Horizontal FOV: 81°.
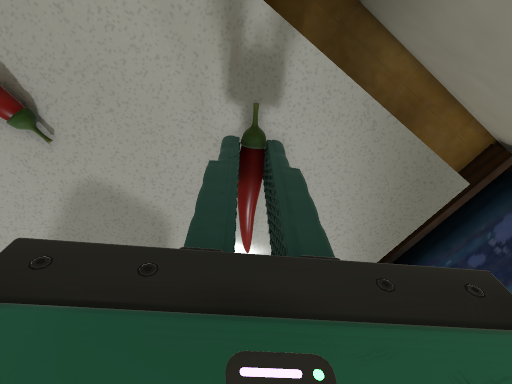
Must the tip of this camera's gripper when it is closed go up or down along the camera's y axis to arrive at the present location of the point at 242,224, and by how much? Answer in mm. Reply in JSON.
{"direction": "down", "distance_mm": 49}

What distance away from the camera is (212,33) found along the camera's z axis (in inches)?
7.98

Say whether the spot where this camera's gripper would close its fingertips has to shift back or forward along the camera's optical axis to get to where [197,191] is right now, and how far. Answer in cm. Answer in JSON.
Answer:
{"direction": "forward", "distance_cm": 5.3}

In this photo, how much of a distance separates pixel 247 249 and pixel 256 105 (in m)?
0.11

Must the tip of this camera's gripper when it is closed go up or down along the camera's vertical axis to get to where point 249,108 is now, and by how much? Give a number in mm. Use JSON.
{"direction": "up", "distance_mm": 37}

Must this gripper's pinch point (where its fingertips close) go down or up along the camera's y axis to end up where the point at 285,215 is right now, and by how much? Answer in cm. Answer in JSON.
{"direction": "down", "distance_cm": 3.5}

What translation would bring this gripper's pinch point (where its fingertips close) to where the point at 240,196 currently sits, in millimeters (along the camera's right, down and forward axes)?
(-7, 29, -2)

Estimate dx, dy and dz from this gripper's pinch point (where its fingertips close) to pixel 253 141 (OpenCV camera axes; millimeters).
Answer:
(2, -6, -18)

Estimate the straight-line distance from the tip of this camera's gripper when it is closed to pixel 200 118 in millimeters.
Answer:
55

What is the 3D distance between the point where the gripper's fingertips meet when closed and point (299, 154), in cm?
5.6

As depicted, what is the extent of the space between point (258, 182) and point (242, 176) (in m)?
0.01

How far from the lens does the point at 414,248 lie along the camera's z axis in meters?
1.31

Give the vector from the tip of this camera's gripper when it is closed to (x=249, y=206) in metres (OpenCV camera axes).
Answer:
(-0.001, 0.036, 0.000)

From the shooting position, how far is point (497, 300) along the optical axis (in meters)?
0.07

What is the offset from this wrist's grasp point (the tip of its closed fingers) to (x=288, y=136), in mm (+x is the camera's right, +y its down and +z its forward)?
(29, -18, 32)

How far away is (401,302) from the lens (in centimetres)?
7.1

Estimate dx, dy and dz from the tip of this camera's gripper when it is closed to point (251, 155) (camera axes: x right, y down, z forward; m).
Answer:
(0.000, 0.002, -0.014)

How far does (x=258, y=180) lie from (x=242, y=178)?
1.1cm

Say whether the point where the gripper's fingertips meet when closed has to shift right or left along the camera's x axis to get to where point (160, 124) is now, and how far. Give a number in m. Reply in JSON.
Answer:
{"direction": "left", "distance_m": 0.070}

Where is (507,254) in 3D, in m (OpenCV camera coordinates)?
(1.022, 0.254, 1.222)
